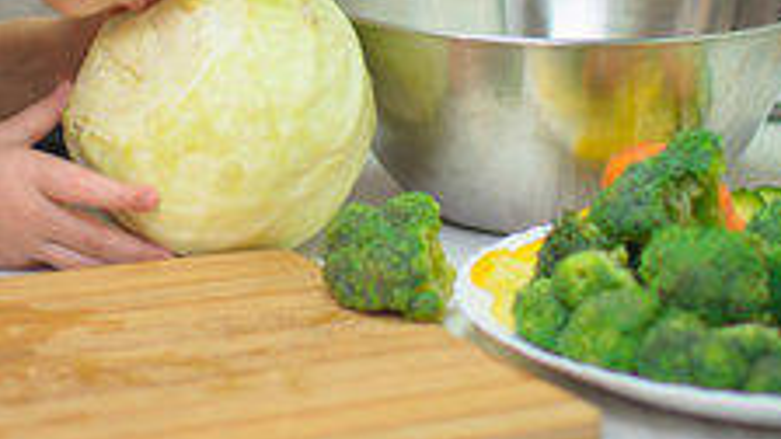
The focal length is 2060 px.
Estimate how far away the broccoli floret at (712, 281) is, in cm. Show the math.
Opposite edges: (639, 273), (769, 273)
Physical size ≈ 6.5 cm
Size in pixels = 769 − 639 = 130 px
Depth = focal length × physical size ÷ size in pixels = 2060 × 6.5 ÷ 130 = 103.0 cm
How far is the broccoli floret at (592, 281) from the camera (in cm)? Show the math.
Opposite edges: (552, 287), (625, 262)
Physical size ≈ 4.0 cm
Size in pixels = √((625 − 552)² + (287 − 262)²) = 77 px
Depth = focal length × physical size ÷ size in pixels = 2060 × 4.0 ÷ 77 = 107.0 cm
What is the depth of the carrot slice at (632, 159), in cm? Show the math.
Opposite edges: (600, 183), (664, 142)
Physical size ≈ 4.5 cm
Size in pixels = √((664 − 600)² + (183 − 142)²) = 76 px
Depth = focal length × physical size ÷ size in pixels = 2060 × 4.5 ÷ 76 = 122.0 cm
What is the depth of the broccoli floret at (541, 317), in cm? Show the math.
Opposite edges: (543, 278), (543, 349)
Physical size ≈ 3.7 cm
Size in pixels = 349 − 278 = 71 px
Depth = focal length × physical size ÷ size in pixels = 2060 × 3.7 ÷ 71 = 107.4 cm
